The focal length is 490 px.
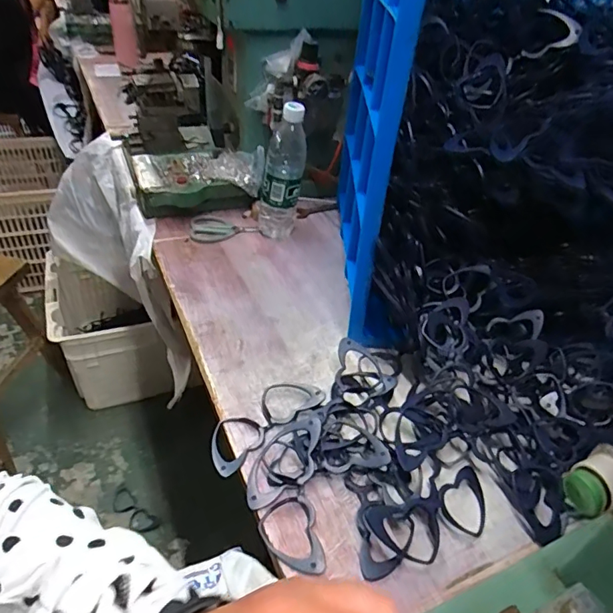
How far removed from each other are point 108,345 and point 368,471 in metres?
0.97

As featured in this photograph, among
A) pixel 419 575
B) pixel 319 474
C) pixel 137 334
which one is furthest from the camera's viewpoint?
pixel 137 334

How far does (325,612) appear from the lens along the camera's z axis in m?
0.19

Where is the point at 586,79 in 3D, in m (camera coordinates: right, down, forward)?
(0.339, -0.274, 0.591)

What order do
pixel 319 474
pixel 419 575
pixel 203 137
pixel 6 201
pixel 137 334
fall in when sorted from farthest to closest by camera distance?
pixel 6 201 > pixel 137 334 > pixel 203 137 > pixel 319 474 > pixel 419 575

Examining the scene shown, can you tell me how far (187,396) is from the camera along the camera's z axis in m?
1.39

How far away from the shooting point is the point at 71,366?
1277 millimetres

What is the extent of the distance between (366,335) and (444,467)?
8.21 inches

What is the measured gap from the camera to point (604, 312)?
0.61 meters

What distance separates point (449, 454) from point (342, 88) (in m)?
0.64

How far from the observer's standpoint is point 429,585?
1.475 feet

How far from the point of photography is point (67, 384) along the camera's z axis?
1.45 m

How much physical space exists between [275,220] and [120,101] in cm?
78.8

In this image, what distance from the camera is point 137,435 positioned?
1372mm

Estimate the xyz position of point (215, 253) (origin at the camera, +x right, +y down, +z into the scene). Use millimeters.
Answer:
(-156, -91, 834)

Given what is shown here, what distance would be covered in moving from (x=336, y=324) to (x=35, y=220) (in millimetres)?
1337

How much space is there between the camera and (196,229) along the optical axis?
886mm

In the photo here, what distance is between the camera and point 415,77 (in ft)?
1.91

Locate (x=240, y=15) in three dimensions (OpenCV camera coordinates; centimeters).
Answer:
(-10.2, -45.0, 75.4)

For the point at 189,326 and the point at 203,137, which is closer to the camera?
the point at 189,326

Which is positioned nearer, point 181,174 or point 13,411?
point 181,174
